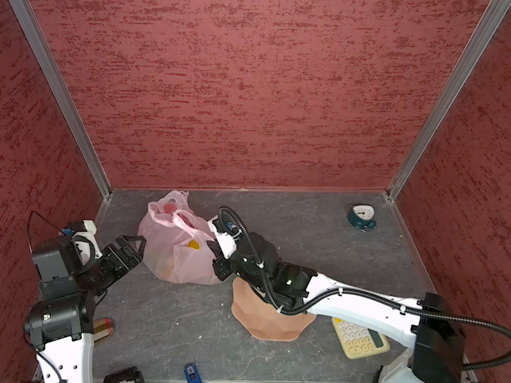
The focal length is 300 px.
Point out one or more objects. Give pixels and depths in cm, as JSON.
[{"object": "teal twin-bell alarm clock", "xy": [362, 217], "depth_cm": 110.7}]
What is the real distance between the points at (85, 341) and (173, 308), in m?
0.499
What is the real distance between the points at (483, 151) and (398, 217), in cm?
43.9
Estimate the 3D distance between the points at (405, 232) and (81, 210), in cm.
123.8
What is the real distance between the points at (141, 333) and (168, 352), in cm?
9.9
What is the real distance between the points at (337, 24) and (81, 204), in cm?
99.6
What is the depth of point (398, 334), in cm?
46.5
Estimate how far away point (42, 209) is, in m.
0.881
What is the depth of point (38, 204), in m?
0.850
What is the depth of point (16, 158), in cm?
76.3
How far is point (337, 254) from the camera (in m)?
1.052
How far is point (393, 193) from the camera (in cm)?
126.0
